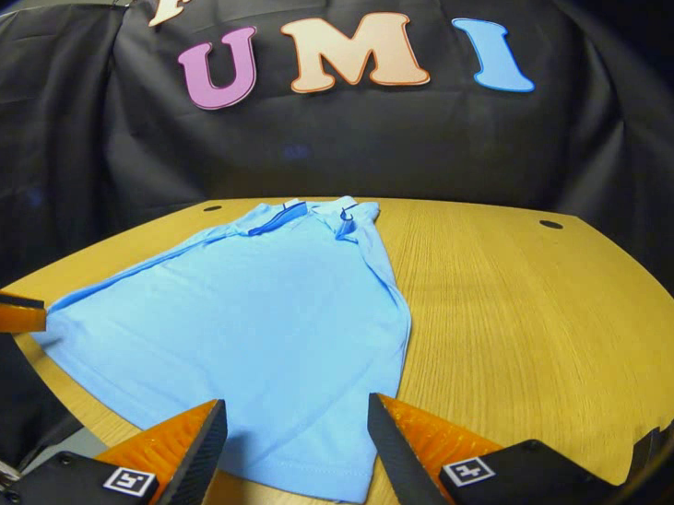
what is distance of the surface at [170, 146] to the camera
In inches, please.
Estimated at 31.9 in.

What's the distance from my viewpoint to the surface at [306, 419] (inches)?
Maybe 5.9 in.

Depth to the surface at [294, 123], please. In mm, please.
721 mm.

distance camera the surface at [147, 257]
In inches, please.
Around 16.9 in.

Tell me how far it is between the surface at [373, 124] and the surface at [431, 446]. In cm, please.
That's roughly 74.9 cm.

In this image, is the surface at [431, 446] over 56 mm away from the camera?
Yep.

